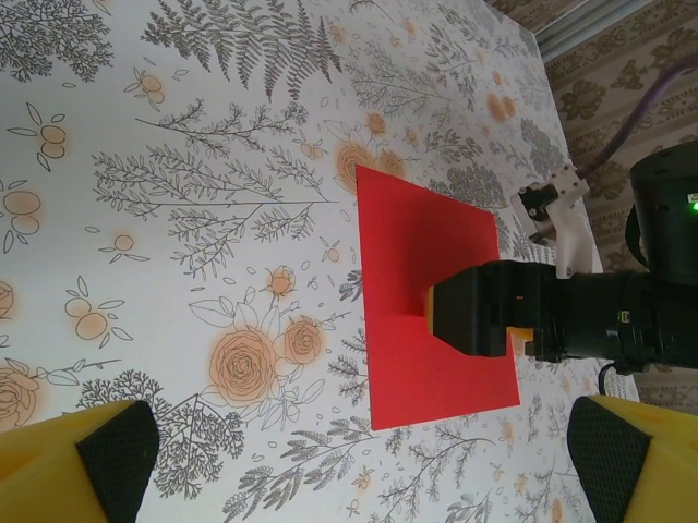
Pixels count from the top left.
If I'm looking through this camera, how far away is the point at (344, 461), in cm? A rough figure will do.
26 centimetres, roughly.
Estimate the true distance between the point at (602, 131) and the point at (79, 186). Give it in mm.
The distance is about 746 millimetres.
